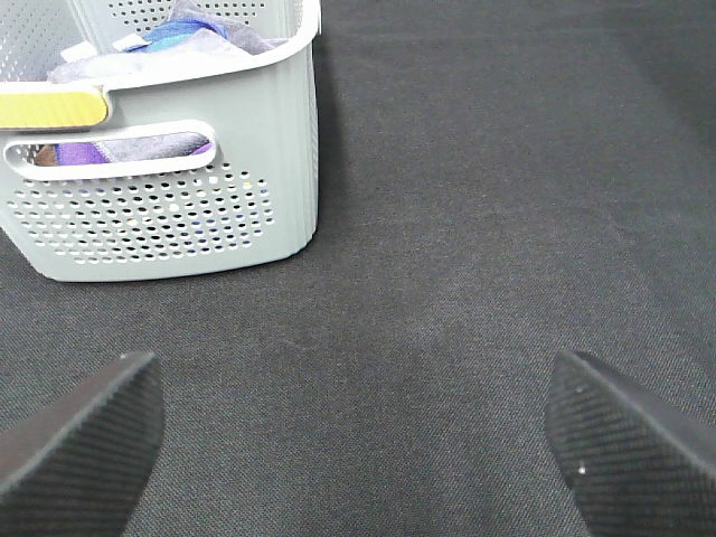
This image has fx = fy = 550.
the grey basket located at (169, 214) z-depth ... 36.2cm
depth reading for pixel (252, 500) ... 32.4cm
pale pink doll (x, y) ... not in the image
pixel (613, 309) distance to camera ... 40.0cm
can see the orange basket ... false
